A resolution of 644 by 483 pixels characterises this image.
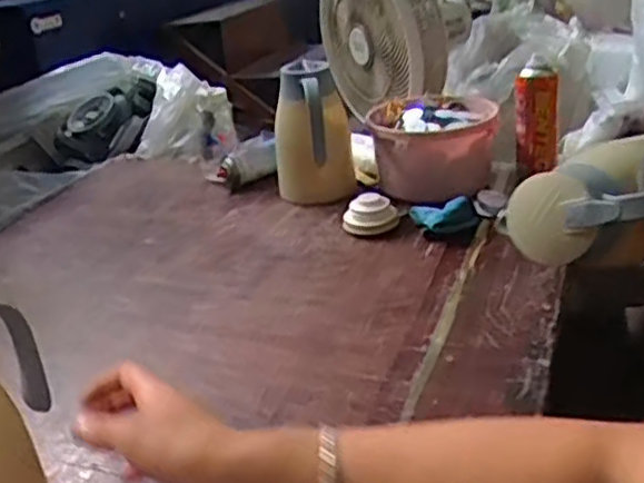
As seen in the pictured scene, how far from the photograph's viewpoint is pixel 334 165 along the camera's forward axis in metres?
1.316

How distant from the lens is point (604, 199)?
692 millimetres

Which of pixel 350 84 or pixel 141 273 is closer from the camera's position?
pixel 141 273

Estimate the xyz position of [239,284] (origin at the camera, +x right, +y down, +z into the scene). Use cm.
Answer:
(-11.7, 6.1, 106.2)

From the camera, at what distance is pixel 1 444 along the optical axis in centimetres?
61.4

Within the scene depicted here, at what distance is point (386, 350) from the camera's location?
887 millimetres

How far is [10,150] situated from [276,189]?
98.3cm

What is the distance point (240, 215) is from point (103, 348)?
0.447 meters

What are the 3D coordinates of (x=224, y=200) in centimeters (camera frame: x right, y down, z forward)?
(-18.4, -7.6, 141.1)

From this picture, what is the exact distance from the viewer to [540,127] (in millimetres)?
1176

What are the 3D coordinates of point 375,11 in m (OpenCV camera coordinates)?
(0.101, -0.435, 1.430)

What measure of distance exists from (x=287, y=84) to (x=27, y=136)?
40.52 inches

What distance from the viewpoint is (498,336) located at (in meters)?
0.901

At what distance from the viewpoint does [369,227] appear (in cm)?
115.7

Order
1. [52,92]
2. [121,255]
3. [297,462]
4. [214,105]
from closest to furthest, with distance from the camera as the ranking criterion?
[297,462] < [121,255] < [214,105] < [52,92]

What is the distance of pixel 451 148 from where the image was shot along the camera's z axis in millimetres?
1218

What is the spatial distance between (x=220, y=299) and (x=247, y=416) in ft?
0.849

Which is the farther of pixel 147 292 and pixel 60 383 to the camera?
pixel 147 292

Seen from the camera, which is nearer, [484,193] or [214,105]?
[484,193]

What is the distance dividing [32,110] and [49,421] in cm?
134.7

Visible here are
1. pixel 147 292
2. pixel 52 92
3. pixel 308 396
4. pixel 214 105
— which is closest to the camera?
pixel 308 396

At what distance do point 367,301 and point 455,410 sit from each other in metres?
0.272

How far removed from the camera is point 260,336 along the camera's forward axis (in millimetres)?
936
